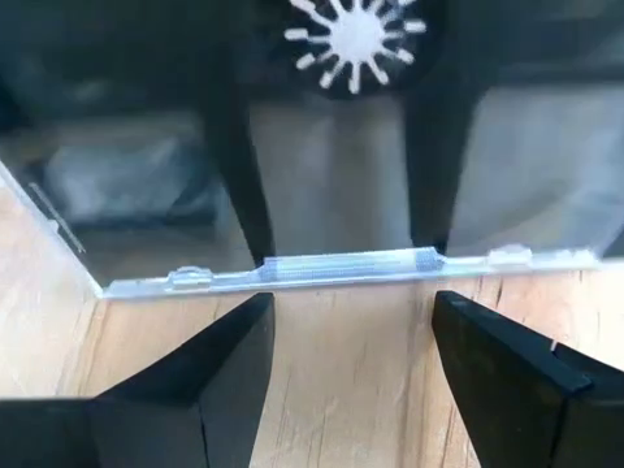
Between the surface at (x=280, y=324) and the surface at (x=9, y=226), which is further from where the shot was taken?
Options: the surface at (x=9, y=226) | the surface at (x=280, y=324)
the surface at (x=9, y=226)
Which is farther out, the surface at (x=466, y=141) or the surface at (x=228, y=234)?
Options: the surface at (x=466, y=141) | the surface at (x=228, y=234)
the surface at (x=228, y=234)
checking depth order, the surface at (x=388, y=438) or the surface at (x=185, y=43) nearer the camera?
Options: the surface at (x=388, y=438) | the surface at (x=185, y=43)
the surface at (x=185, y=43)
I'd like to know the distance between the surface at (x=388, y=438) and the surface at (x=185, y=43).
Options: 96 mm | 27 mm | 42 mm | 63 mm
96 mm
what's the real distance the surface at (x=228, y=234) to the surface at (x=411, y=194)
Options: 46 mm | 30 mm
46 mm
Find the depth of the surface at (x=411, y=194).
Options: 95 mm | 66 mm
95 mm
